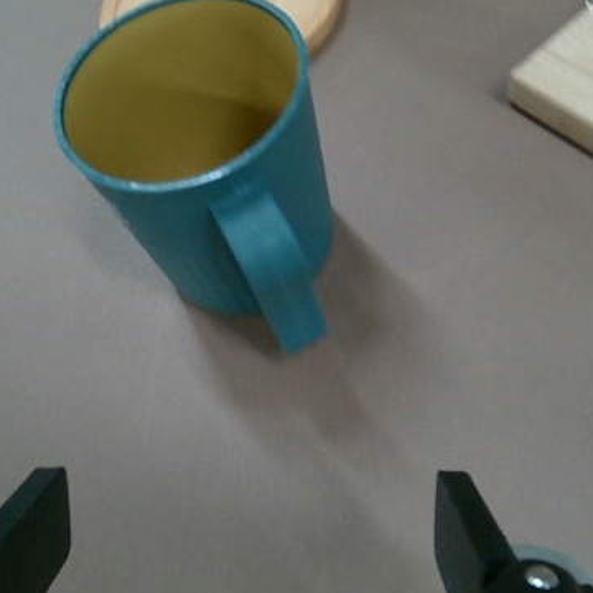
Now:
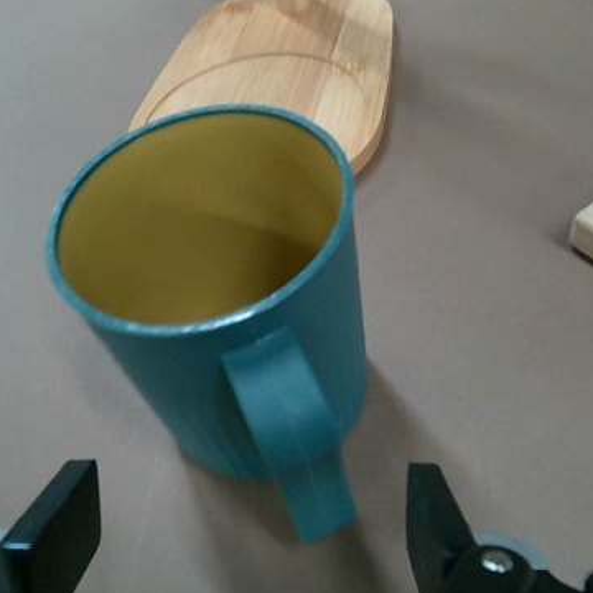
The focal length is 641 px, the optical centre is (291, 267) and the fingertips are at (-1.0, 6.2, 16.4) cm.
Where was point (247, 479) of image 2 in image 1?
[239, 313]
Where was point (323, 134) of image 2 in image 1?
[281, 14]
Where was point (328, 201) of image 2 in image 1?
[287, 73]
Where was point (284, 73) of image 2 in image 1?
out of view
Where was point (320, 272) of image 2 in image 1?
[284, 133]
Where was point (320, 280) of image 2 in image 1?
[285, 140]
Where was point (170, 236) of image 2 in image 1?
[155, 112]
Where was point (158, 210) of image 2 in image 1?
[144, 89]
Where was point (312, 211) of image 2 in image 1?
[274, 83]
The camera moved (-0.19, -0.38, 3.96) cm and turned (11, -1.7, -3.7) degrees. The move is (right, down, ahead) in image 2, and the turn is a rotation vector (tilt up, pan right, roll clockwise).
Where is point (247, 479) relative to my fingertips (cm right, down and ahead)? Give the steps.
In image 1: (239, 313)
Lens distortion: small
Without the rotation = (239, 313) rotated by (-11, 1.7, 3.7) degrees = (250, 437)
Shift in y = 437 - 479 = -42 px
Pixels from centre = 437 - 267 = 170 px
Depth = (focal length * move down - pixels from centre * move ahead) / shift = (641 * (-0.38) - 170 * 3.96) / (-42) = (-243.58 - 673.2) / (-42) = -916.78 / (-42) = 21.8 cm
Right of the camera = (x - centre x) * depth / focal length = (247 - 291) * 21.8 / 641 = -1.5 cm
Down from the camera = (y - centre y) * depth / focal length = (479 - 267) * 21.8 / 641 = 7.2 cm
Offset = (right, down, depth) - fingertips = (-1.5, 7.2, 21.8) - (-1.0, 6.2, 16.4) = (-0.5, 1.0, 5.4) cm
Between the fingers? no
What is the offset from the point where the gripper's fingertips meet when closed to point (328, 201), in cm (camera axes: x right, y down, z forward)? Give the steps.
In image 1: (287, 73)
Lens distortion: small, but there's too little parallax to triangulate reliably
Depth by eye ~ 18.9 cm
Right of the camera = (x - centre x) * depth / focal length = (328 - 291) * 18.9 / 641 = 1.1 cm
Down from the camera = (y - centre y) * depth / focal length = (201 - 267) * 18.9 / 641 = -1.9 cm
Offset = (right, down, depth) - fingertips = (1.1, -1.9, 18.9) - (-1.0, 6.2, 16.4) = (2.1, -8.1, 2.5) cm
Between the fingers? no
